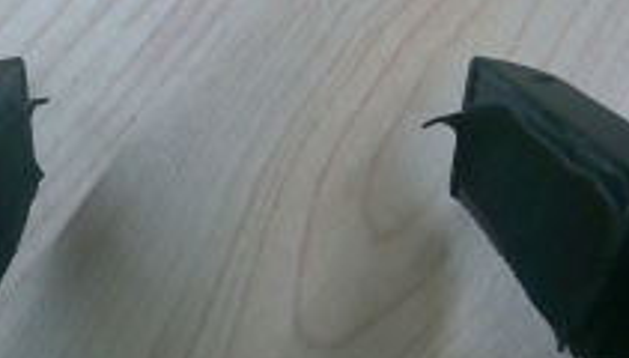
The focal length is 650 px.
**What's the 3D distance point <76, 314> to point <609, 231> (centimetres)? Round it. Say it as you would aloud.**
eight centimetres

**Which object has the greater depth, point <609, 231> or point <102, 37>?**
point <102, 37>

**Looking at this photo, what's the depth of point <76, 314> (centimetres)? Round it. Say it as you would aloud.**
eleven centimetres

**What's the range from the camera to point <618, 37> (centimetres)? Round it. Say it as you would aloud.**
fourteen centimetres

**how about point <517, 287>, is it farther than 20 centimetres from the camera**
no

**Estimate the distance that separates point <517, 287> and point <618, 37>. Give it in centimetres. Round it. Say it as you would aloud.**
six centimetres

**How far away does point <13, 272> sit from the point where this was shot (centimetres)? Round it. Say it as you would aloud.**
eleven centimetres

